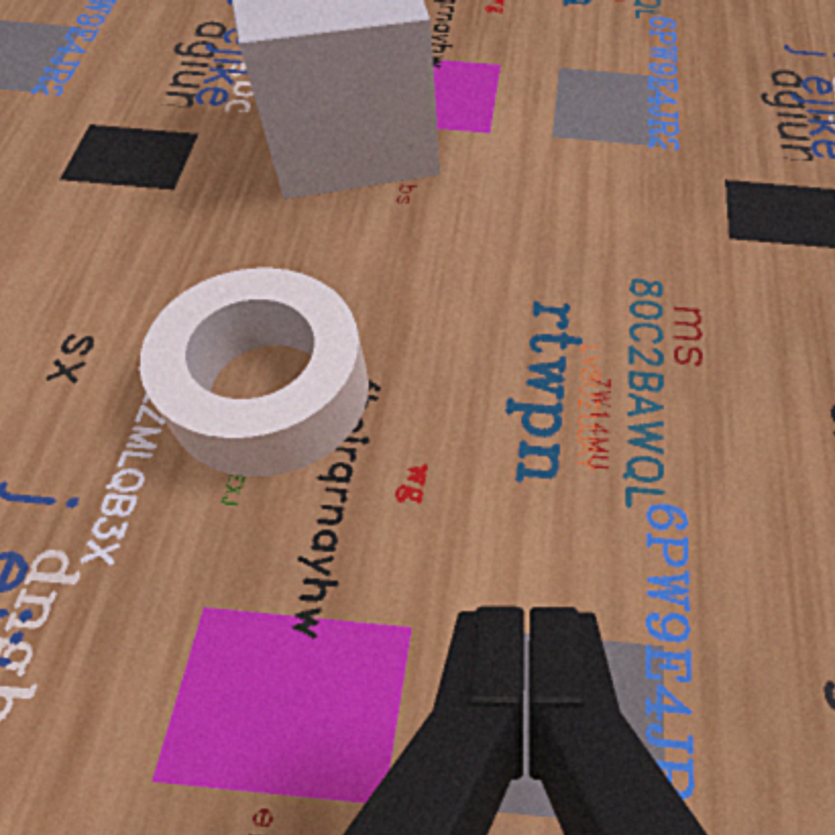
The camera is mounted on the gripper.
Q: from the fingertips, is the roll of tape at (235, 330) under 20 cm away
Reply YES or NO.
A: YES
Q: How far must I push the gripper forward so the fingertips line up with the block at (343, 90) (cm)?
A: about 15.1 cm
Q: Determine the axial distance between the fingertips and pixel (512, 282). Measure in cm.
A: about 13.5 cm
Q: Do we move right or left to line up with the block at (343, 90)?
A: left
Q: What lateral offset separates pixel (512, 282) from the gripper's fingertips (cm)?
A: left 0.5 cm
